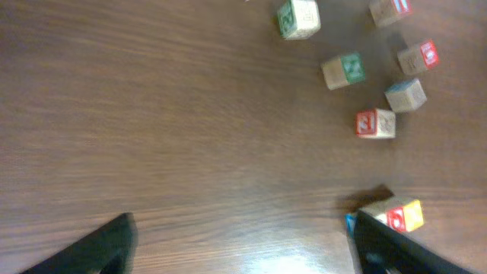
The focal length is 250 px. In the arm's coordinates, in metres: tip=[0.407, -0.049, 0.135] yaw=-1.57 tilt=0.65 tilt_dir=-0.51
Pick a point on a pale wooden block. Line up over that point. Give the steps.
Pale wooden block: pixel (418, 57)
Spot straight below the gripper: (188, 187)
Gap right in the picture ≈ 0.295 m
Gap up in the picture ≈ 0.165 m
Picture right, in the arm's axes = (cos(yaw), sin(yaw)) = (cos(-1.57), sin(-1.57)) = (0.001, -1.000)
Picture up, in the arm's axes = (-sin(yaw), cos(yaw)) = (1.000, 0.001)
Move = gap right · picture right + gap up · picture up = 0.295 · (0.001, -1.000) + 0.165 · (1.000, 0.001) = (0.165, -0.295) m
New position = tip + move = (0.407, -0.049) + (0.165, -0.295) = (0.572, -0.344) m
Distance to move = √(0.165² + (-0.295)²) = 0.338 m
Lined up to begin with (within 0.02 m)? 0.338 ≥ 0.02, so no
